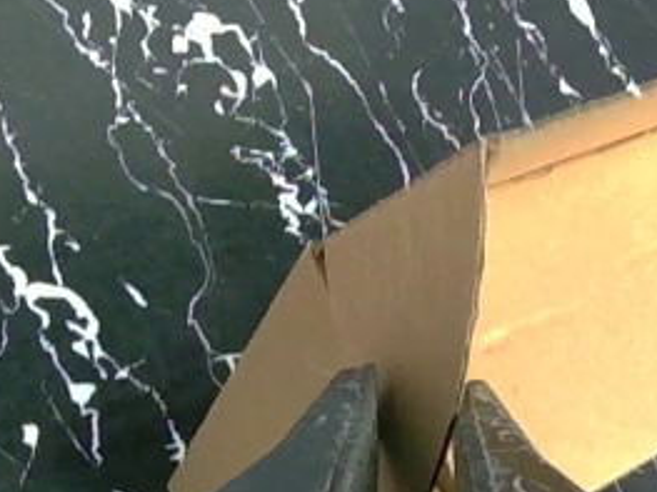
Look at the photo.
(1) Distance of point (343, 278) from camera < 3 inches? Return a boolean.
Solution: false
(2) What distance separates point (286, 268) from the camera?
Solution: 14.8 inches
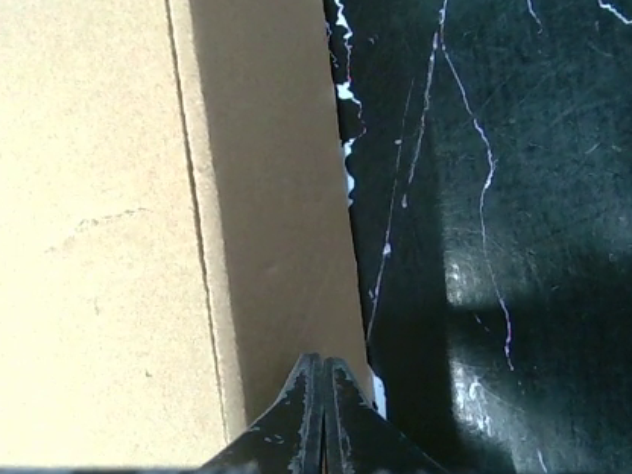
(3) Distance of point (388, 255) from camera < 3.5 inches? Return a boolean.
Solution: false
(4) What distance separates point (553, 407) from the camera?
Solution: 6.0 inches
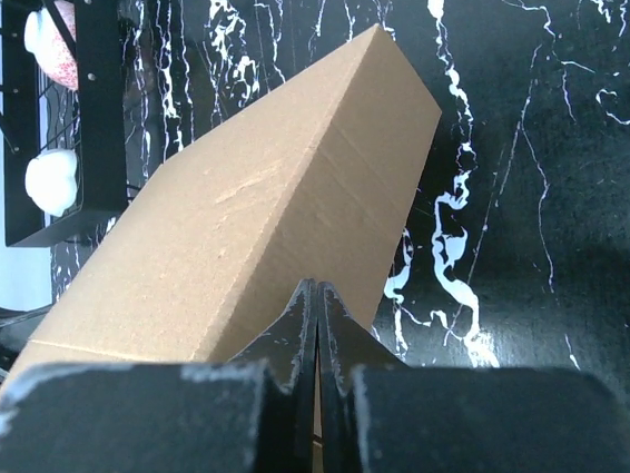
(5) Distance of point (77, 16) from camera < 10 inches? Return a boolean.
Solution: false
(6) What distance separates point (321, 260) from the camera?
Solution: 6.3 inches
